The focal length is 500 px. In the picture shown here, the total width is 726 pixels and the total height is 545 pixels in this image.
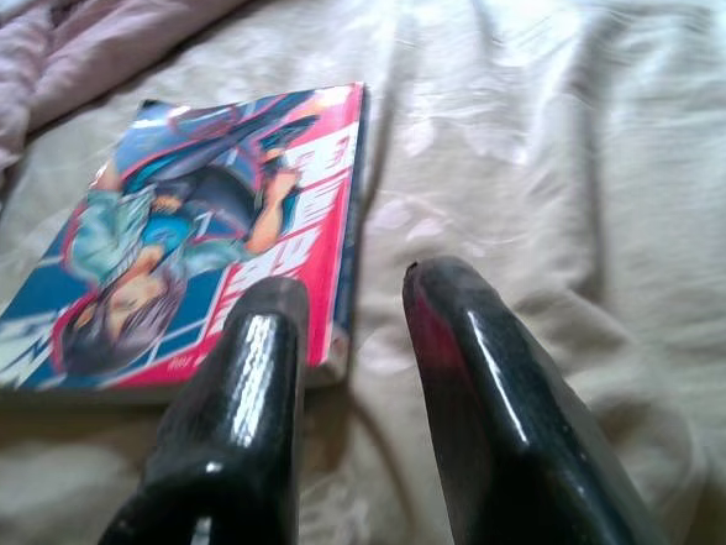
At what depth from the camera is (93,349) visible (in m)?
0.193

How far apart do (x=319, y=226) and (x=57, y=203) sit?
178mm

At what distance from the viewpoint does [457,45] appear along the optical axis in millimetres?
355

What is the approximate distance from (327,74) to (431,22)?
0.338 ft

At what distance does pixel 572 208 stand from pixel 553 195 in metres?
0.011

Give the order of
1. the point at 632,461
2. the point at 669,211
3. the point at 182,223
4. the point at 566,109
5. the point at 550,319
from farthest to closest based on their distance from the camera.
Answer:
the point at 566,109
the point at 182,223
the point at 669,211
the point at 550,319
the point at 632,461

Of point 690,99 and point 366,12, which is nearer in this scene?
point 690,99

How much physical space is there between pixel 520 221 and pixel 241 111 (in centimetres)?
19.4

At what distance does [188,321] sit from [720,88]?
0.302 meters

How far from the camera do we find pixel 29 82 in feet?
1.124

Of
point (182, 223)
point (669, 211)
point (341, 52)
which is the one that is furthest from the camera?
point (341, 52)

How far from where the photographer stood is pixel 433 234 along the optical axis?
221 millimetres

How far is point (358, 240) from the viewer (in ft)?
0.745

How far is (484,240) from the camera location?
0.703 feet

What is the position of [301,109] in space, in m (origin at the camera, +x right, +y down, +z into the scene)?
(-0.039, -0.101, 0.300)

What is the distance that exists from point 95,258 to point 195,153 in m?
0.089

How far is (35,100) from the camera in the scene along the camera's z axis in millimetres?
344

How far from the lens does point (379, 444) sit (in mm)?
162

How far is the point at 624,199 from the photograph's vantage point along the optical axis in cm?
22.1

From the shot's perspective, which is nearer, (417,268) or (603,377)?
(417,268)

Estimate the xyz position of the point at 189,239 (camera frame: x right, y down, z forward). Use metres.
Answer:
(-0.083, -0.016, 0.231)

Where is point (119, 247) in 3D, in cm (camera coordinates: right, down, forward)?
(-11.9, -1.2, 23.5)

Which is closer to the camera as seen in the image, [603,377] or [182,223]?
[603,377]
